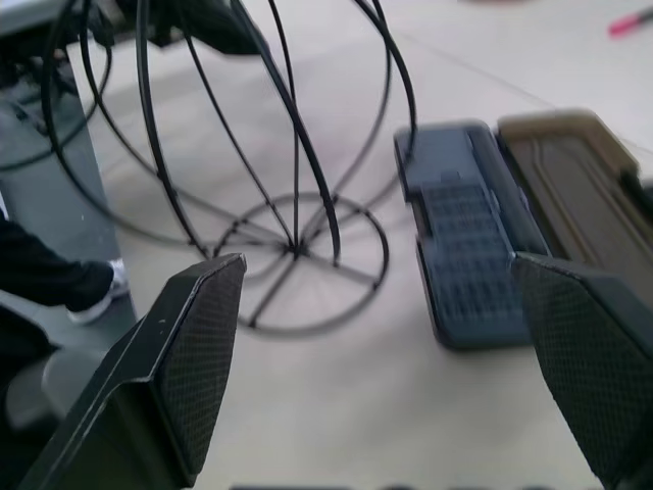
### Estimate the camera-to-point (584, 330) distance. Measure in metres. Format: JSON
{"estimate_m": 0.073}

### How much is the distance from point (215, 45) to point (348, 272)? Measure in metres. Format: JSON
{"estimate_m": 0.180}

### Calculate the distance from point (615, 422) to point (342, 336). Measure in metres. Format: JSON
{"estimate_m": 0.179}

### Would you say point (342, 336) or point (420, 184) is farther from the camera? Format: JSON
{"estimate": "point (420, 184)"}

